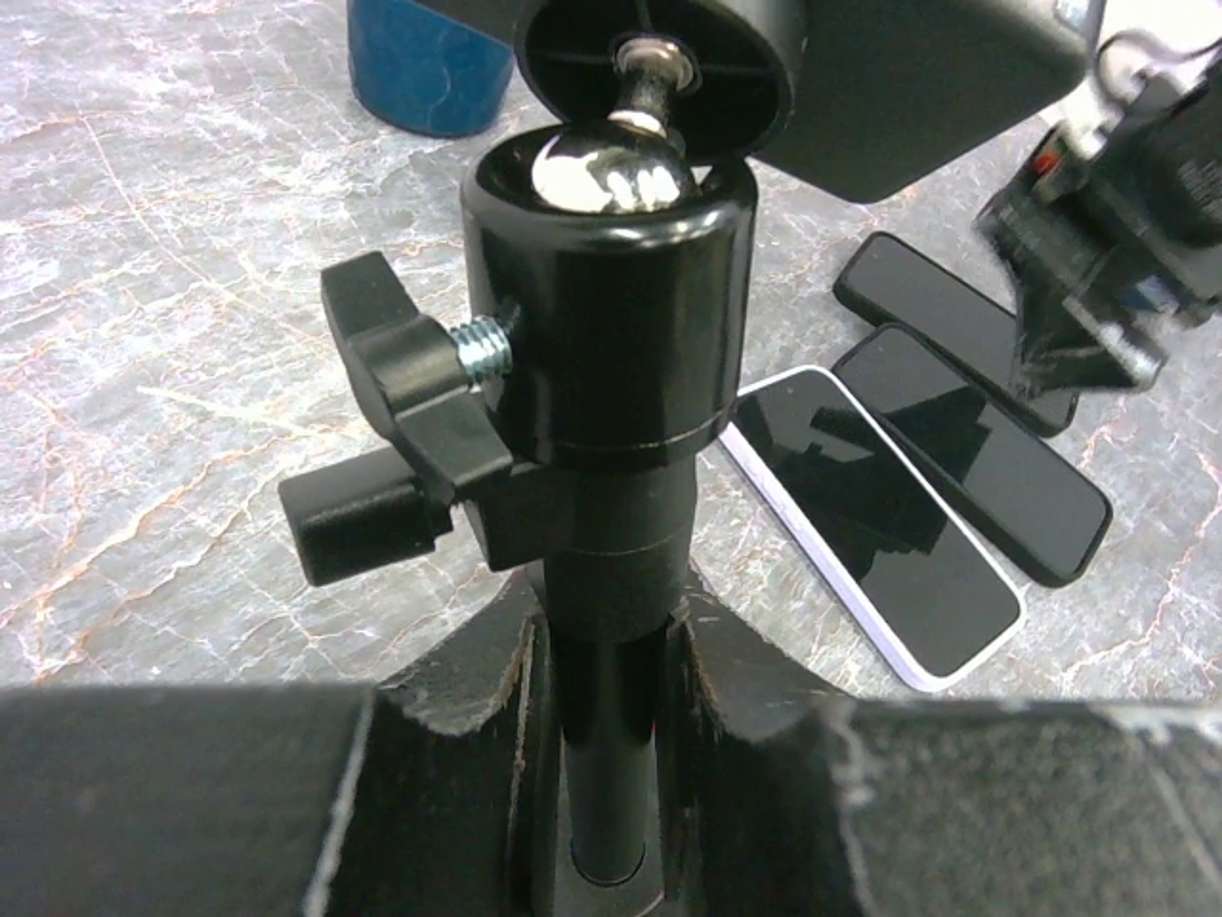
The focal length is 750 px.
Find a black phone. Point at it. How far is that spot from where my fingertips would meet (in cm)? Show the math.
Where the fingertips would meet: at (613, 554), depth ≈ 14.9 cm
Black phone: at (888, 281), depth ≈ 43.2 cm
Ahead = object depth - fingertip depth = 43.2 - 14.9 = 28.3 cm
Right of the fingertips ≈ 15.6 cm
Down from the fingertips ≈ -12.2 cm
Total distance = √(ahead² + right² + down²) = √(28.3² + 15.6² + (-12.2)²) = 34.5 cm
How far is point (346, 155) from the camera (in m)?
0.368
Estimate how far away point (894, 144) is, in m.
0.083
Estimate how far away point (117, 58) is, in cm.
35.8
